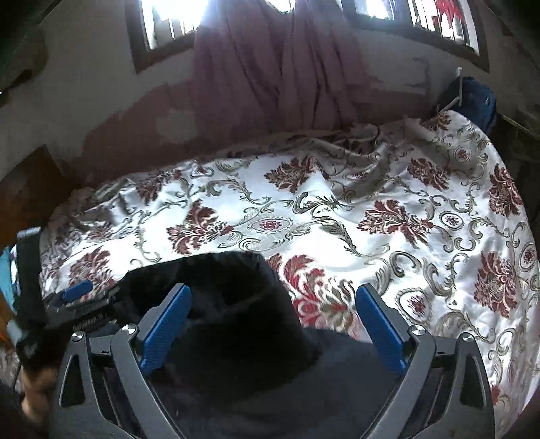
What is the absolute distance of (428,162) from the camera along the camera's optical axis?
51.4cm

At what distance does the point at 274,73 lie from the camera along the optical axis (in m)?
0.59

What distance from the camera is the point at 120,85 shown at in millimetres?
586

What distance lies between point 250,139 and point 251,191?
364 mm

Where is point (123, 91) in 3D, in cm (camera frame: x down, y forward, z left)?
(-62.2, 60.9, 67.1)

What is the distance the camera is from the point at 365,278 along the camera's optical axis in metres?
0.23

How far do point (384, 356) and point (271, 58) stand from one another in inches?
31.78

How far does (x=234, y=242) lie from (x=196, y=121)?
630 millimetres

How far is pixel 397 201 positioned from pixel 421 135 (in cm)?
41.8

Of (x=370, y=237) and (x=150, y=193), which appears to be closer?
(x=370, y=237)

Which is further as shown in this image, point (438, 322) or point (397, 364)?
point (438, 322)

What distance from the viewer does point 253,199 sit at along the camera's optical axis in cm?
48.0

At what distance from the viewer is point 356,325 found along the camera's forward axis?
0.19 metres

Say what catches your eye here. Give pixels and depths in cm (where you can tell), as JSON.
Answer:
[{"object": "wooden headboard", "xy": [30, 189]}, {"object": "bedspread", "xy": [388, 220], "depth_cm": 36.5}, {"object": "dark blue bag", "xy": [476, 101]}]

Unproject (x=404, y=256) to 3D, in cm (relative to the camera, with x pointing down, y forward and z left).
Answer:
(4.2, 27.0, -20.2)

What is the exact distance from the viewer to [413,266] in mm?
256

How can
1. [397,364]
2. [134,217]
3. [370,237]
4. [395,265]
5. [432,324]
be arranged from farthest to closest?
1. [134,217]
2. [370,237]
3. [395,265]
4. [432,324]
5. [397,364]

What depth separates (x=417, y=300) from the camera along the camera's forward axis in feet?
0.69
